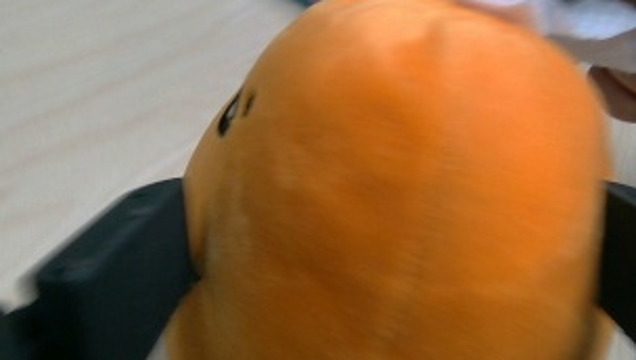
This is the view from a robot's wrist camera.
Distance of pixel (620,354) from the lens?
about 19.6cm
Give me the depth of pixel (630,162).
about 30.5cm
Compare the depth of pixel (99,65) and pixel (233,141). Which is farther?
pixel (99,65)
